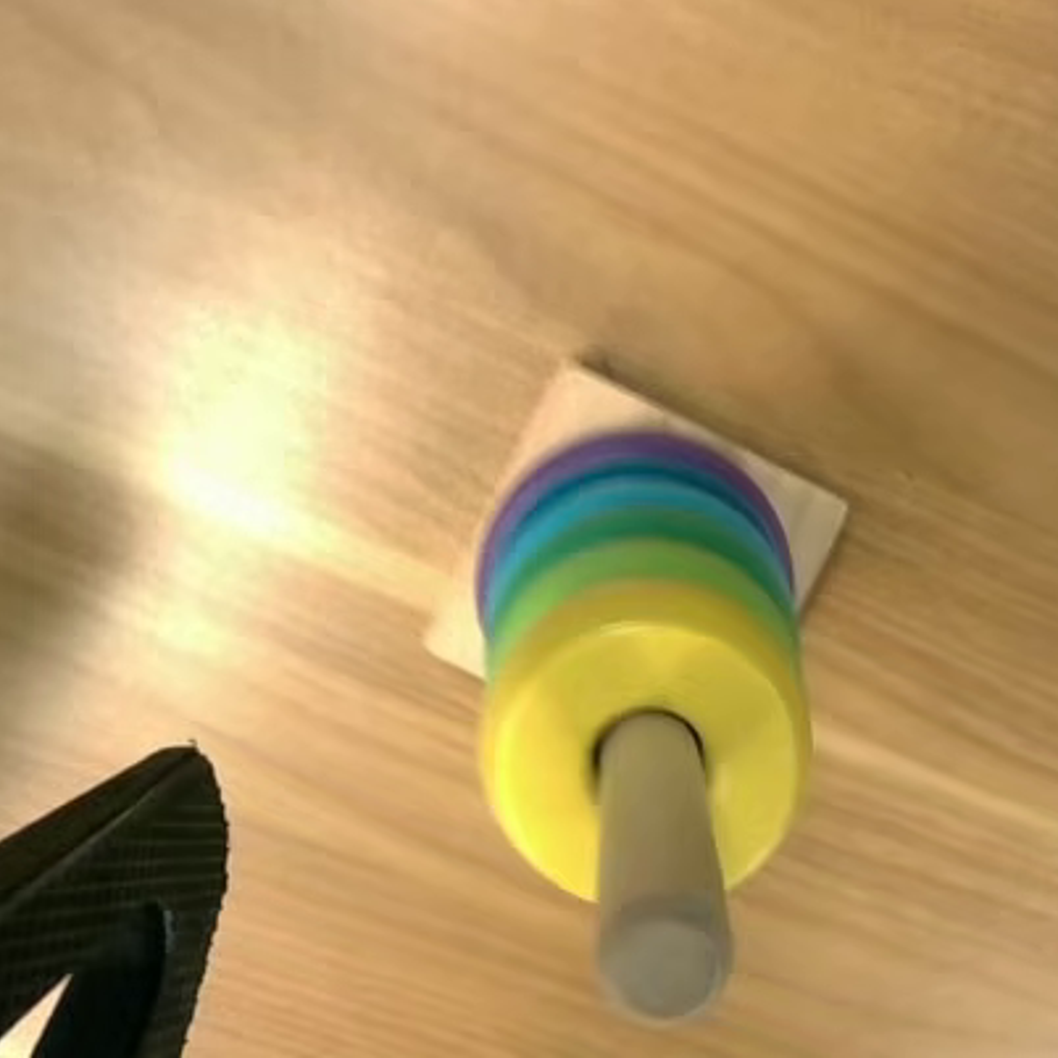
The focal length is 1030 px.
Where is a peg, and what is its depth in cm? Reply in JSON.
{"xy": [659, 851], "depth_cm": 11.5}
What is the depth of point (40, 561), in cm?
28.0
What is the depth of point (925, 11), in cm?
27.2
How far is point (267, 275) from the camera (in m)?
0.274
